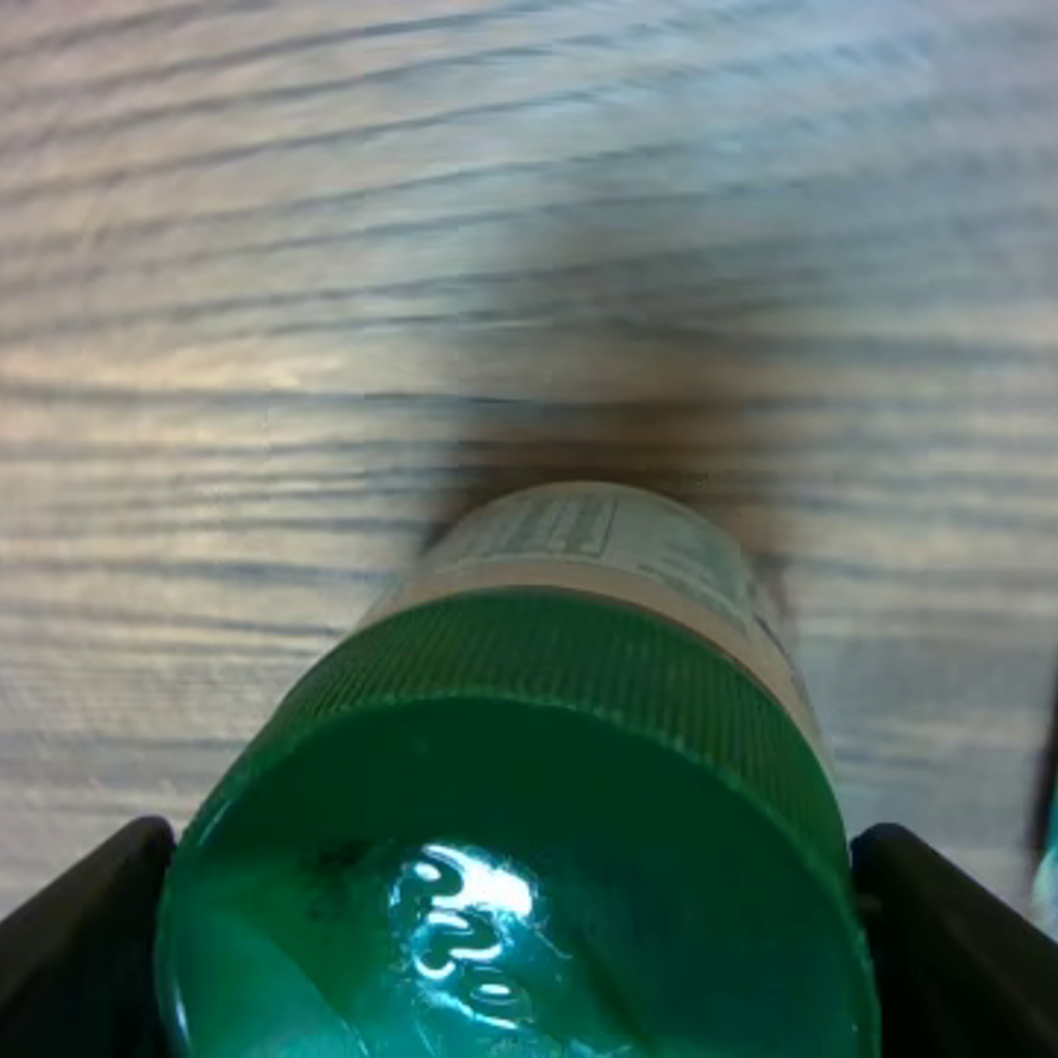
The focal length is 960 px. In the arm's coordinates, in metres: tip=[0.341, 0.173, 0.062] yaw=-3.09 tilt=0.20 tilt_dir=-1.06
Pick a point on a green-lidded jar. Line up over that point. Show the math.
Green-lidded jar: pixel (509, 865)
Spot straight below the gripper: (542, 874)
Offset right in the picture ≈ -0.001 m
Offset up in the picture ≈ 0.010 m
Picture right, in the arm's axes = (cos(yaw), sin(yaw)) = (cos(-3.09), sin(-3.09)) = (-0.999, -0.052)
Picture up, in the arm's axes = (-sin(yaw), cos(yaw)) = (0.052, -0.999)
Move = offset right · picture right + offset up · picture up = -0.001 · (-0.999, -0.052) + 0.010 · (0.052, -0.999) = (0.002, -0.010) m
New position = tip + move = (0.341, 0.173) + (0.002, -0.010) = (0.343, 0.163) m
Distance to move = √(0.002² + (-0.010)²) = 0.010 m
Lined up before moving (within 0.02 m)? 0.010 < 0.02, so yes
